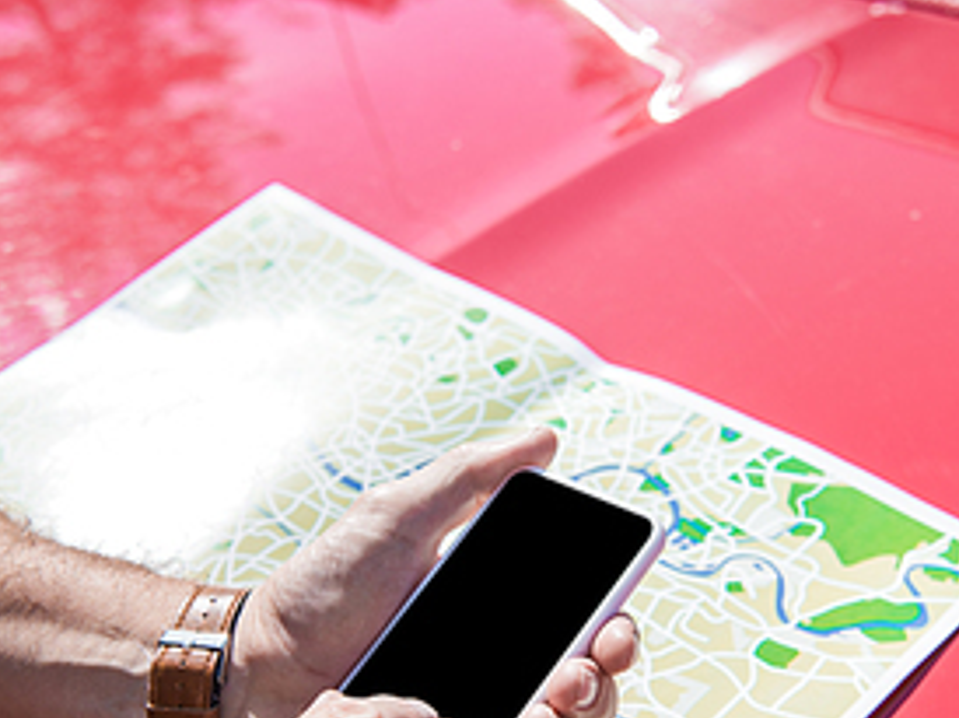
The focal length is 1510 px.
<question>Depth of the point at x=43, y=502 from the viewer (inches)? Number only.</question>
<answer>27.8</answer>
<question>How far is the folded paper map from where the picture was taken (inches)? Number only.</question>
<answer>29.0</answer>
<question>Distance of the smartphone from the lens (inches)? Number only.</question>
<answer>22.3</answer>
